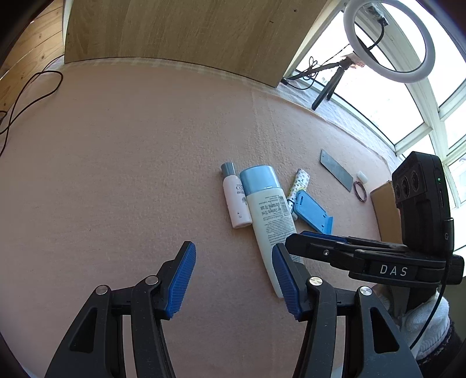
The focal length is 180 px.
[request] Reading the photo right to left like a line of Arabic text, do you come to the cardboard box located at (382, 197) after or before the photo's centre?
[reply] before
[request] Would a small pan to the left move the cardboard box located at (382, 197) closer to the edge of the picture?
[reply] yes
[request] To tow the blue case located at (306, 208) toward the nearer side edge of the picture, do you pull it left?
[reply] no
